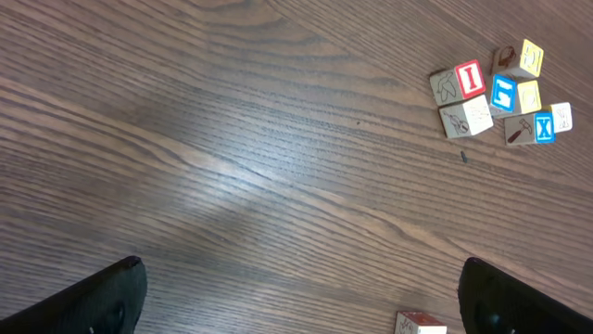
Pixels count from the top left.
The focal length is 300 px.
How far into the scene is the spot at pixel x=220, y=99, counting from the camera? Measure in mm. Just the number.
221
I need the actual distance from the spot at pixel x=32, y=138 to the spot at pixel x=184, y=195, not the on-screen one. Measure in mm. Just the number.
95
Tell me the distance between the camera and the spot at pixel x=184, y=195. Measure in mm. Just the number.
212
